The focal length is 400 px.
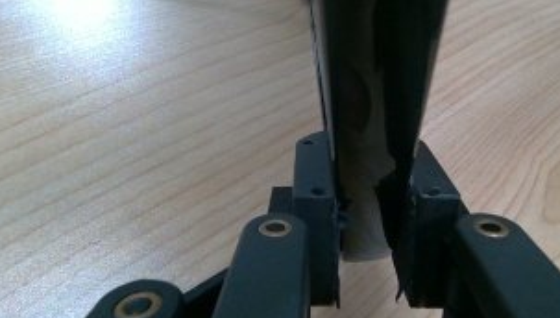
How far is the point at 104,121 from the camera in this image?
0.131 metres

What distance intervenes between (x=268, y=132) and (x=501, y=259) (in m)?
0.091

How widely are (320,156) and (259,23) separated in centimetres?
9.8

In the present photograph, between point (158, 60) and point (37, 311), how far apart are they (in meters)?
0.088

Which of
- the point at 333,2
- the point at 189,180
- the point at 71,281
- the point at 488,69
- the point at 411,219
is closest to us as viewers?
the point at 333,2

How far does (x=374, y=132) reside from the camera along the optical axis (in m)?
0.065

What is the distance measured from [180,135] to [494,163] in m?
0.115

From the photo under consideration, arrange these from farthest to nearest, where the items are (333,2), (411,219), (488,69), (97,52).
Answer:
(488,69) > (97,52) > (411,219) > (333,2)

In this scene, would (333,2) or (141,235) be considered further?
(141,235)

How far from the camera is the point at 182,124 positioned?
5.31 inches

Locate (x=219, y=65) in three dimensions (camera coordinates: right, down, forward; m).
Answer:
(-0.022, -0.035, 0.152)

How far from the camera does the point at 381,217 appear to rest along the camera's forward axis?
0.081 metres

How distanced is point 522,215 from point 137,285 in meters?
0.129

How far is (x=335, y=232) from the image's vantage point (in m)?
0.078

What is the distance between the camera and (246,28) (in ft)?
0.546

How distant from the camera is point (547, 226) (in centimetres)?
13.4

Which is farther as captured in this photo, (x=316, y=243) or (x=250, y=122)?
(x=250, y=122)

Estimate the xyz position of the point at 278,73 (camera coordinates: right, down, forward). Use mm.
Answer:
(0, -33, 155)

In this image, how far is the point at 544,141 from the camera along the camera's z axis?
0.158 meters

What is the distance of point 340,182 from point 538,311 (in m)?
0.038

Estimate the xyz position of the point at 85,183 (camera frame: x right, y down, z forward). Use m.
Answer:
(-0.054, 0.007, 0.119)

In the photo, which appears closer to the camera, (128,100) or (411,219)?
(411,219)

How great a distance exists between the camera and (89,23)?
154mm
